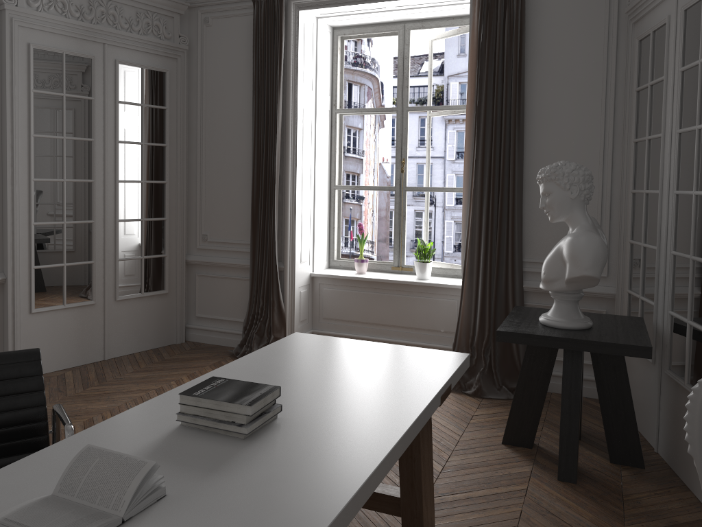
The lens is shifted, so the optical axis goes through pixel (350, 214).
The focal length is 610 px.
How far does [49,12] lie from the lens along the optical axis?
15.1ft

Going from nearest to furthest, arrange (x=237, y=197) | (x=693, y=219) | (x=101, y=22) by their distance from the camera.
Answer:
(x=693, y=219)
(x=101, y=22)
(x=237, y=197)

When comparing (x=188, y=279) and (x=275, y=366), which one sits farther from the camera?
(x=188, y=279)

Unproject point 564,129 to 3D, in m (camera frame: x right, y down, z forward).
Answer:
(1.56, -0.62, 4.43)

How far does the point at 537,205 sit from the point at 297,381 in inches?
110

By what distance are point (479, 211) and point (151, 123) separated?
2.95 metres

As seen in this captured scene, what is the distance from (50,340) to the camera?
4737mm

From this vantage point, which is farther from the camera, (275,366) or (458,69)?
(458,69)

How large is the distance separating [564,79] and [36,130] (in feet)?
13.0

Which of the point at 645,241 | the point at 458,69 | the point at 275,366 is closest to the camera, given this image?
the point at 275,366

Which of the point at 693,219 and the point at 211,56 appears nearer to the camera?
the point at 693,219

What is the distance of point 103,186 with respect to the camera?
502 centimetres

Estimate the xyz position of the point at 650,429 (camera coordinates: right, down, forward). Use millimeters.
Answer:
(1790, 1288, 3624)

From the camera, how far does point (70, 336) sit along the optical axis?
487 cm

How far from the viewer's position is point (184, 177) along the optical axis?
5622 millimetres

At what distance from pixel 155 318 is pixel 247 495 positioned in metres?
4.27

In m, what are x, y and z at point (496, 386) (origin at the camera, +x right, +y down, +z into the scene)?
(1.07, 1.26, 4.44)

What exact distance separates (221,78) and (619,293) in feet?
12.4

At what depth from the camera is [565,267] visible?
324 cm

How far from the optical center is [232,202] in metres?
5.56

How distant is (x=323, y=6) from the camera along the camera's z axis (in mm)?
5140

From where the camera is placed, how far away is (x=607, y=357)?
3.34 meters

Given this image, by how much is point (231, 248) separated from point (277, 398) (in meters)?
3.53
